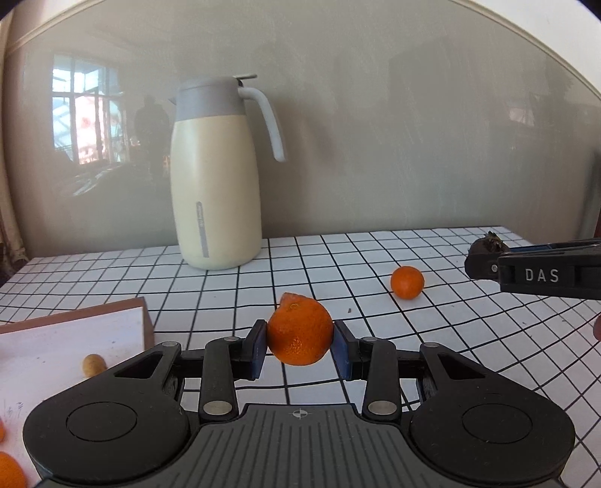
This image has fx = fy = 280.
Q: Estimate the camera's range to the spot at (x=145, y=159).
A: 45.1 centimetres.
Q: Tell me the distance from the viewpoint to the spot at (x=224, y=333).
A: 28.7 centimetres.
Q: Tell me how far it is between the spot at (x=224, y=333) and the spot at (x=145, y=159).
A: 37.8 centimetres.
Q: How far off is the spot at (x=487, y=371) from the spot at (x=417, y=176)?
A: 54.5 centimetres.
